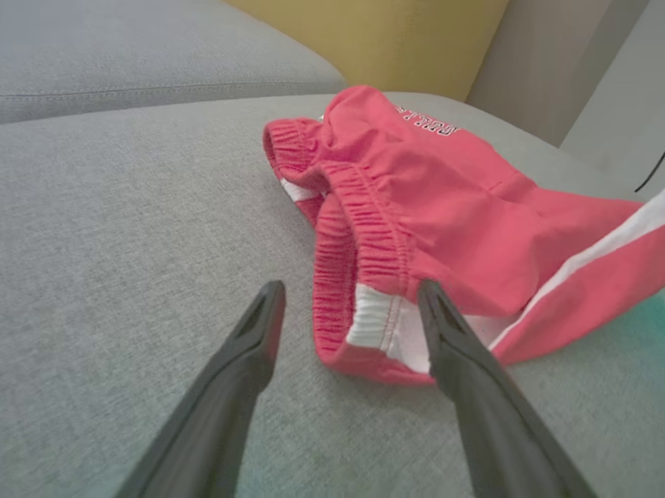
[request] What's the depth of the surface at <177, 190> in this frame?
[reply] about 19.4 centimeters
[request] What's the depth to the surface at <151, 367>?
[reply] about 11.9 centimeters
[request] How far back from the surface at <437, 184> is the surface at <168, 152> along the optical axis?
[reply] about 5.7 centimeters
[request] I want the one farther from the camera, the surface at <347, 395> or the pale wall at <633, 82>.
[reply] the pale wall at <633, 82>
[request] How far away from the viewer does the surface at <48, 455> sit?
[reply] about 9.5 centimeters
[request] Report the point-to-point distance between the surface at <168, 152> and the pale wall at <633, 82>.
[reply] about 105.3 centimeters
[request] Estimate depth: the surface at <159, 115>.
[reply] about 28.4 centimeters
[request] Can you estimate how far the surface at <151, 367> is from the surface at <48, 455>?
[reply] about 3.5 centimeters
